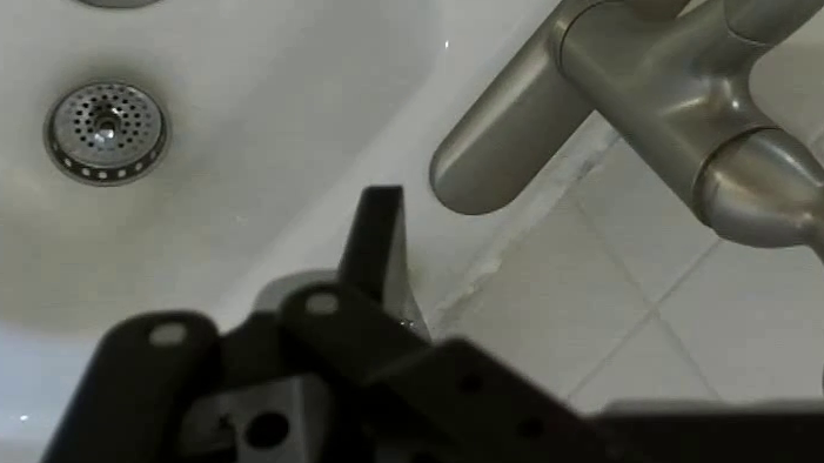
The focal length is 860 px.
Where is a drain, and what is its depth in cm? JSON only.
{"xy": [105, 122], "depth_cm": 60.9}
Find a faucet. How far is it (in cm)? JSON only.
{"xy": [638, 64], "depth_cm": 39.3}
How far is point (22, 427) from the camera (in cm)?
53.0
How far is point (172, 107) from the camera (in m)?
0.626
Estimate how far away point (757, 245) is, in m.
0.335
